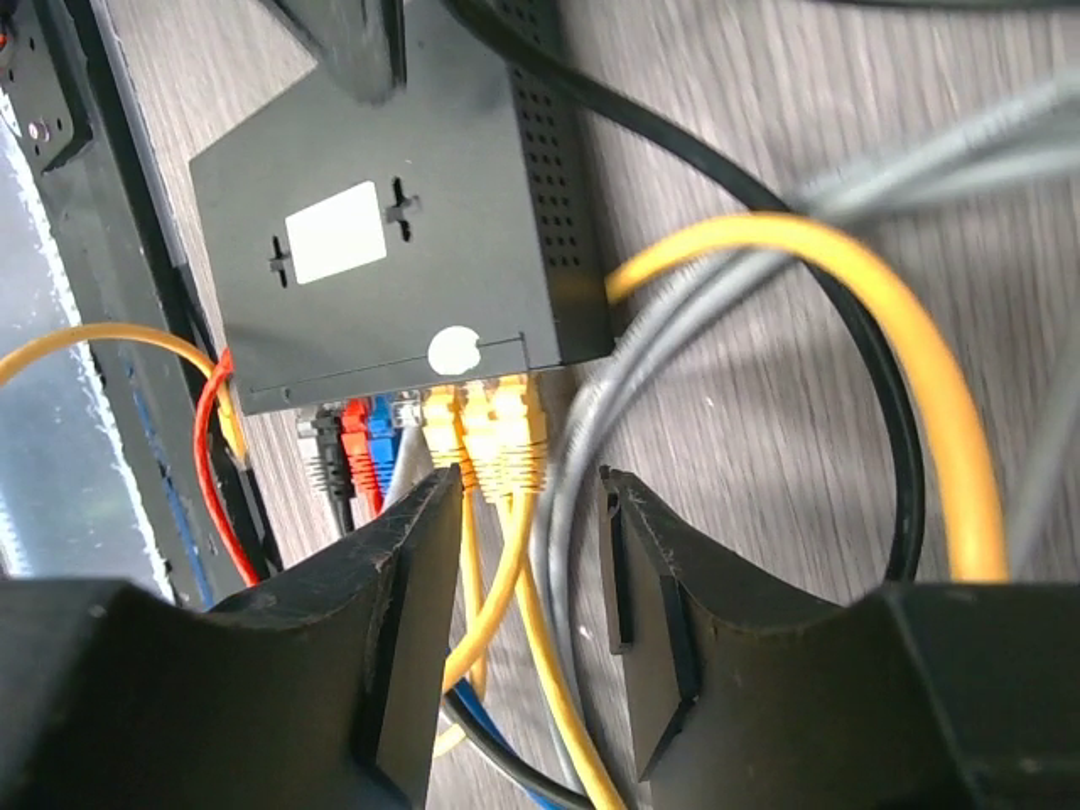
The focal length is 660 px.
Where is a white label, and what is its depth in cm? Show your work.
Position in the image: (334, 232)
Edges: (325, 200), (348, 268)
Size in pixels = sqrt((348 - 325)^2 + (268 - 200)^2) = 72 px
Actual size ≈ 2.2 cm
Distance = focal length * actual size / size in pixels = 660 * 2.2 / 72 = 20.2 cm
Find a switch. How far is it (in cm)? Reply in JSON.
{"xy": [388, 237], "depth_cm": 19.0}
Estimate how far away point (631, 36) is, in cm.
16.0
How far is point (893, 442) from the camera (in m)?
0.14
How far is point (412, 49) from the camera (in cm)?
16.8
